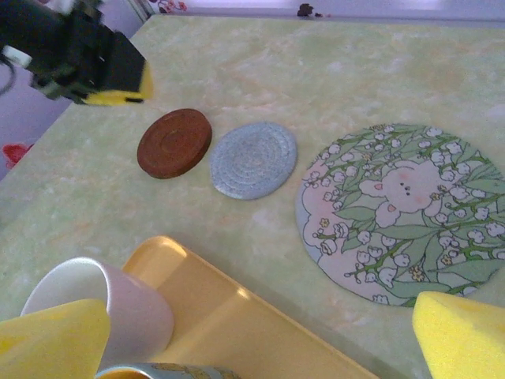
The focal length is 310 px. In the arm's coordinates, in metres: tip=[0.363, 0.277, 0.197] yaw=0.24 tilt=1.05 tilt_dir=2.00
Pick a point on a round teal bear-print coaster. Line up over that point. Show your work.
Round teal bear-print coaster: at (400, 203)
Spot straight below the gripper: (336, 358)
Gap right in the image ≈ 0.076 m
Gap up in the image ≈ 0.120 m
Image right, in the arm's axes = (cos(yaw), sin(yaw)) = (cos(0.24), sin(0.24)) = (0.971, 0.238)
Image up, in the arm's axes = (-sin(yaw), cos(yaw)) = (-0.238, 0.971)
Move = gap right · image right + gap up · image up = 0.076 · (0.971, 0.238) + 0.120 · (-0.238, 0.971) = (0.045, 0.135) m
Target = tip + move = (0.363, 0.277) + (0.045, 0.135) = (0.408, 0.412) m
Length of the move = √(0.045² + 0.135²) = 0.142 m
Lined up already (within 0.02 m)? 0.142 ≥ 0.02, so no
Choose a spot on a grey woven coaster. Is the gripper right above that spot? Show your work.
Grey woven coaster: at (253, 159)
Spot straight below the gripper: (336, 358)
Gap right in the image ≈ -0.061 m
Gap up in the image ≈ 0.203 m
Image right, in the arm's axes = (cos(yaw), sin(yaw)) = (cos(0.24), sin(0.24)) = (0.971, 0.238)
Image up, in the arm's axes = (-sin(yaw), cos(yaw)) = (-0.238, 0.971)
Move = gap right · image right + gap up · image up = -0.061 · (0.971, 0.238) + 0.203 · (-0.238, 0.971) = (-0.108, 0.183) m
Target = tip + move = (0.363, 0.277) + (-0.108, 0.183) = (0.255, 0.460) m
Length of the move = √((-0.108)² + 0.183²) = 0.212 m
Lined up (within 0.02 m)? 0.212 ≥ 0.02, so no
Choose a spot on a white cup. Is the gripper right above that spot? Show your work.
White cup: at (139, 312)
Spot straight below the gripper: (336, 358)
Gap right in the image ≈ -0.135 m
Gap up in the image ≈ 0.032 m
Image right, in the arm's axes = (cos(yaw), sin(yaw)) = (cos(0.24), sin(0.24)) = (0.971, 0.238)
Image up, in the arm's axes = (-sin(yaw), cos(yaw)) = (-0.238, 0.971)
Move = gap right · image right + gap up · image up = -0.135 · (0.971, 0.238) + 0.032 · (-0.238, 0.971) = (-0.139, -0.001) m
Target = tip + move = (0.363, 0.277) + (-0.139, -0.001) = (0.224, 0.276) m
Length of the move = √((-0.139)² + (-0.001)²) = 0.139 m
Lined up (within 0.02 m)? 0.139 ≥ 0.02, so no
